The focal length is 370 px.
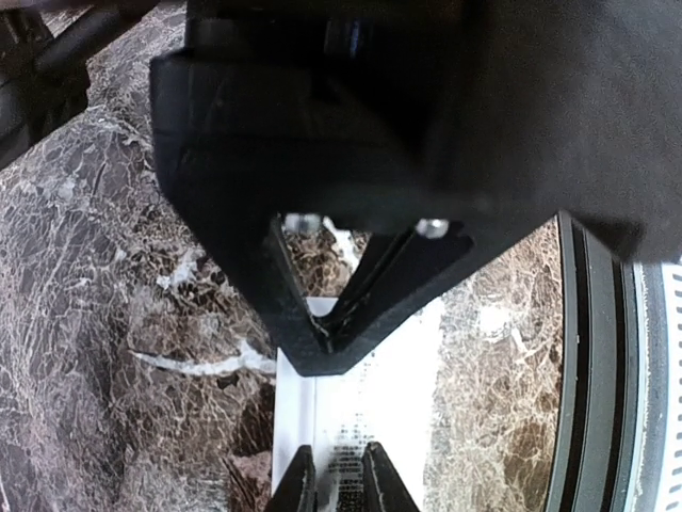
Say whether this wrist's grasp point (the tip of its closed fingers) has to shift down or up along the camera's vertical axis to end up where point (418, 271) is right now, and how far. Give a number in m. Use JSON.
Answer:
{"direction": "up", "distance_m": 0.051}

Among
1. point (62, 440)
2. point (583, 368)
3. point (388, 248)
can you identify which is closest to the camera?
point (388, 248)

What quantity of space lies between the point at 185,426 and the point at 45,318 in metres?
0.079

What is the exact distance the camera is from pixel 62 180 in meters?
0.146

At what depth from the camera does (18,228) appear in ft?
0.443

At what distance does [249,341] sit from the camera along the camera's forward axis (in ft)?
0.431

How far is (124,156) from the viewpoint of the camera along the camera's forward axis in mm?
153

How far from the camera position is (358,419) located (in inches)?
4.33

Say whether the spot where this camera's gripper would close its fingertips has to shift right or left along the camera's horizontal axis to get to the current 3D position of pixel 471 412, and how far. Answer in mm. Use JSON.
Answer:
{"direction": "right", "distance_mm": 53}

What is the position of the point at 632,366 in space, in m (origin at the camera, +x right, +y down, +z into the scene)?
(0.157, 0.057, 0.140)

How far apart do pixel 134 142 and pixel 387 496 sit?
177mm

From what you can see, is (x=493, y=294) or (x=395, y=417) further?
(x=493, y=294)

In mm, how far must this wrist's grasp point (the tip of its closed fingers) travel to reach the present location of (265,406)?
41

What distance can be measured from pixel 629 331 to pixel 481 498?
0.117 meters

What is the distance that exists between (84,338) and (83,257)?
36 mm

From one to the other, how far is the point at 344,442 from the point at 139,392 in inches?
3.11

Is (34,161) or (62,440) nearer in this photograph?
(62,440)

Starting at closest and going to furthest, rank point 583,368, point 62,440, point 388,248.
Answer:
point 388,248 < point 62,440 < point 583,368

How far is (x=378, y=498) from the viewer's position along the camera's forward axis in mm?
63

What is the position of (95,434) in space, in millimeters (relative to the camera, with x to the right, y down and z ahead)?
(-93, 69, 111)

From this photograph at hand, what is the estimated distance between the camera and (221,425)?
12.0 cm

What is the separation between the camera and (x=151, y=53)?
0.178 m

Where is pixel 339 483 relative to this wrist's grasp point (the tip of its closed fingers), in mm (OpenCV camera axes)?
(0, 19, 11)

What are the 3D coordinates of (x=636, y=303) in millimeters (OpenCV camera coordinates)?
(168, 25, 152)

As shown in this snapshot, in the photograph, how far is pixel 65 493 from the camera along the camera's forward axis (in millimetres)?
100
